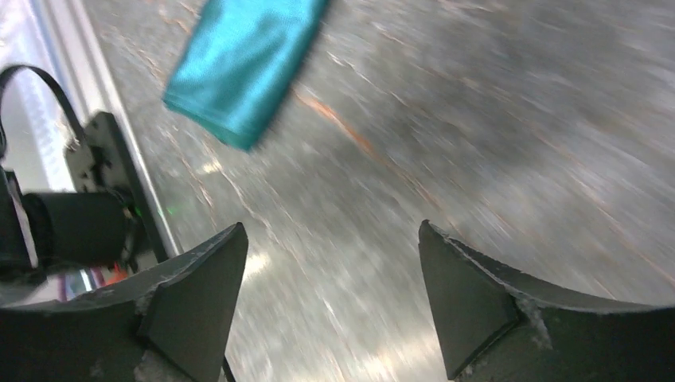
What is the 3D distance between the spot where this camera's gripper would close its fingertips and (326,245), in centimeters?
6.4

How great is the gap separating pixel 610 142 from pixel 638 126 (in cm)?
1.2

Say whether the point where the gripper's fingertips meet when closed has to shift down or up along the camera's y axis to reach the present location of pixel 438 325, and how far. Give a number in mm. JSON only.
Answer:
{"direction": "down", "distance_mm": 31}

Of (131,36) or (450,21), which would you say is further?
(131,36)

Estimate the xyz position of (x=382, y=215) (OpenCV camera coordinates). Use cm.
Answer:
(2.7, 1.3, 19.6)

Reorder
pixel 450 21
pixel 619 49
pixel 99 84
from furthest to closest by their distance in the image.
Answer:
pixel 99 84 > pixel 450 21 > pixel 619 49

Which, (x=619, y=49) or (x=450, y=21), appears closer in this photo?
(x=619, y=49)

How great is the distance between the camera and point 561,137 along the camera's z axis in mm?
159

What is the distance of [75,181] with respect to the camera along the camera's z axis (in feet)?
1.005

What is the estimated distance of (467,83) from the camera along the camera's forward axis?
17.6 centimetres

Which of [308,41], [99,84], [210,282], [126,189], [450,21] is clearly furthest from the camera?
[99,84]

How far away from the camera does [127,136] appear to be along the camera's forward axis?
0.962 ft

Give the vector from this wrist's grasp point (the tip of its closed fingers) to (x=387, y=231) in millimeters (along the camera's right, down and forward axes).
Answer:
(31, 5, 45)

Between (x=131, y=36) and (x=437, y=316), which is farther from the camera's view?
(x=131, y=36)

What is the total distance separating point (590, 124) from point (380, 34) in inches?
4.53

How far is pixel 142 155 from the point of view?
285mm

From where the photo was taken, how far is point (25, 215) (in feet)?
0.661

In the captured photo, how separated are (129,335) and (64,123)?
357 millimetres

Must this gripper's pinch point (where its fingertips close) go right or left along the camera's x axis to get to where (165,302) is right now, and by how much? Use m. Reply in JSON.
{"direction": "left", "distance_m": 0.038}

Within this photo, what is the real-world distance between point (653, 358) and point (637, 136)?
143 millimetres

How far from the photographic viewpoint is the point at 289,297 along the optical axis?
22.3cm

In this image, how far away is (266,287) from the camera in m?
0.231

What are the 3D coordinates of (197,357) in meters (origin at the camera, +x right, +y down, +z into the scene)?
(-0.039, 0.047, 0.097)

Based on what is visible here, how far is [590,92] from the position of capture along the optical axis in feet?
0.504

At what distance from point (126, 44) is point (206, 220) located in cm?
17.6

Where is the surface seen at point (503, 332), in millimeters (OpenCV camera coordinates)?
(37, 31, 76)

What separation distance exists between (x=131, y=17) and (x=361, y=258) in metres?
0.282
